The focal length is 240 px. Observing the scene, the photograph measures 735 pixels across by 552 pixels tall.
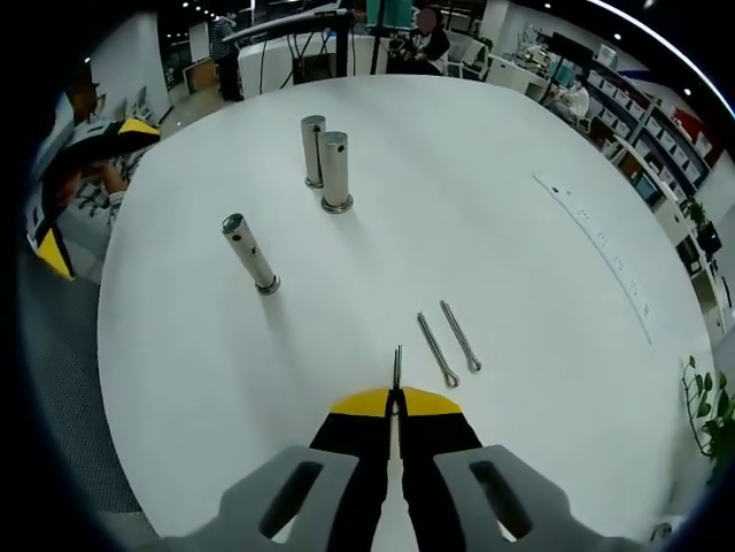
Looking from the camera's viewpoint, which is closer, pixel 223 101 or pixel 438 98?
pixel 438 98

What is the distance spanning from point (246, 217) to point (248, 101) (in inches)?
14.26

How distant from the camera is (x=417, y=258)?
0.18 meters

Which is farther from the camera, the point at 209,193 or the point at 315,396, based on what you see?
the point at 209,193

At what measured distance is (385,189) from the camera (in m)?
0.21

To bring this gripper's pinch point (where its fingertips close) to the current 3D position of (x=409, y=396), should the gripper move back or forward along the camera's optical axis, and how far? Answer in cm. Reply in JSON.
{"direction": "back", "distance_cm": 2.4}

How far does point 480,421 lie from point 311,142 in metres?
0.24

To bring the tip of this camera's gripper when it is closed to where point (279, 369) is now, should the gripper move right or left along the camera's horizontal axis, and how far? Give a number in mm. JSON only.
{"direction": "left", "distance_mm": 67}

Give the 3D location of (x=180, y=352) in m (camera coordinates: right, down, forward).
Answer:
(-0.146, 0.052, 0.125)

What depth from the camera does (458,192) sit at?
0.22m

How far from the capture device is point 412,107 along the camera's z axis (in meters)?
0.33

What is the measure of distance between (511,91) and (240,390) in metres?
1.05

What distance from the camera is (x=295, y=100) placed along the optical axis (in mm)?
320

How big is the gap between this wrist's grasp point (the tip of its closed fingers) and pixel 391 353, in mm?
26

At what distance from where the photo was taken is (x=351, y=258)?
6.88 inches

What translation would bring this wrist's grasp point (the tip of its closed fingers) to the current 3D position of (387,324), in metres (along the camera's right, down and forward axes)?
(-0.001, -0.034, 0.028)

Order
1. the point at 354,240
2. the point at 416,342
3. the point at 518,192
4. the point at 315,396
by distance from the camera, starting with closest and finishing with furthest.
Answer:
the point at 315,396 < the point at 416,342 < the point at 354,240 < the point at 518,192

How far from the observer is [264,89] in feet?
3.99

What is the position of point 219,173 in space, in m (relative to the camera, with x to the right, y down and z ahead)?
(-0.188, -0.125, 0.215)

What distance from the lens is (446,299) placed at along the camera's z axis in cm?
16.6

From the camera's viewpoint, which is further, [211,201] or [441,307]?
[211,201]

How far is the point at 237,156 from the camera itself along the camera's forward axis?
0.23 meters

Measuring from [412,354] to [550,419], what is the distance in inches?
4.81

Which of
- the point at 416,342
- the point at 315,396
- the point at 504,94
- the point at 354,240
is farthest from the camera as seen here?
the point at 504,94

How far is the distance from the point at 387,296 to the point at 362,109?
307 mm

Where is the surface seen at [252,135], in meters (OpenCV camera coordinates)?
(-0.180, -0.201, 0.256)
